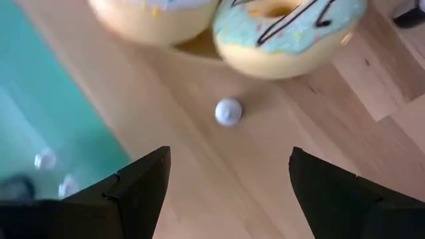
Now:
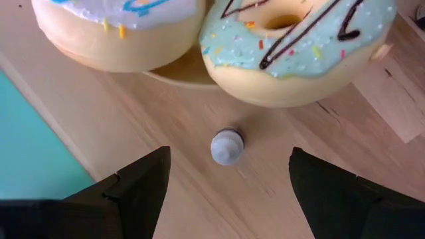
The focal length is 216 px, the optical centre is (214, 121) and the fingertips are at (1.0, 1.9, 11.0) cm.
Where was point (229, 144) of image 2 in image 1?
[230, 106]
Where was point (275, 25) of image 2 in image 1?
[272, 14]
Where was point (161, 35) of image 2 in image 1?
[184, 16]
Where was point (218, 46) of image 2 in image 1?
[227, 28]
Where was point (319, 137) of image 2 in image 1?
[305, 112]
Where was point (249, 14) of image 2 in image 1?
[253, 4]
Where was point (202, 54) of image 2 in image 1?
[214, 34]
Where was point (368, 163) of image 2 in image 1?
[346, 137]
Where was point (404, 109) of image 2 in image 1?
[378, 94]
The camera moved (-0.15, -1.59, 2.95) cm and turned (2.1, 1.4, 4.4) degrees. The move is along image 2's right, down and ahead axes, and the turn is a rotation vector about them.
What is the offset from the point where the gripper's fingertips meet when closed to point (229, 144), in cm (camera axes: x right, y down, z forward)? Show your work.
In image 1: (230, 106)
Lens distortion: small
Corrected for the turn = (230, 106) rotated by (-2.1, -1.4, -4.4) degrees = (224, 113)
Shift in y = 113 − 144 = -31 px
Pixels from centre = 113 − 121 = -8 px
Depth = (focal length × move down − pixels from centre × move ahead) / shift = (216 × (-1.59) − (-8) × 2.95) / (-31) = (-343.44 − (-23.6)) / (-31) = -319.84 / (-31) = 10.3 cm
Right of the camera = (x − centre x) × depth / focal length = (229 − 214) × 10.3 / 216 = 0.7 cm
Down from the camera = (y − centre y) × depth / focal length = (144 − 121) × 10.3 / 216 = 1.1 cm
Offset = (right, down, depth) − fingertips = (0.7, 1.1, 10.3) − (1.0, 1.9, 11.0) = (-0.3, -0.8, -0.7) cm
If I closed now, would that point be between the fingertips? yes
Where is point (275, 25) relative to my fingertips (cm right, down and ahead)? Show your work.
In image 1: (272, 14)
Lens distortion: small
Corrected for the turn = (272, 14) rotated by (-2.1, -1.4, -4.4) degrees = (258, 20)
Shift in x = 258 − 275 = -17 px
Pixels from centre = 258 − 214 = 44 px
Depth = (focal length × move right − pixels from centre × move ahead) / shift = (216 × (-0.15) − 44 × 2.95) / (-17) = (-32.4 − 129.8) / (-17) = -162.2 / (-17) = 9.5 cm
Right of the camera = (x − centre x) × depth / focal length = (275 − 214) × 9.5 / 216 = 2.7 cm
Down from the camera = (y − centre y) × depth / focal length = (25 − 121) × 9.5 / 216 = -4.2 cm
Offset = (right, down, depth) − fingertips = (2.7, -4.2, 9.5) − (1.0, 1.9, 11.0) = (1.7, -6.1, -1.5) cm
If I closed now, would that point be between the fingertips? no
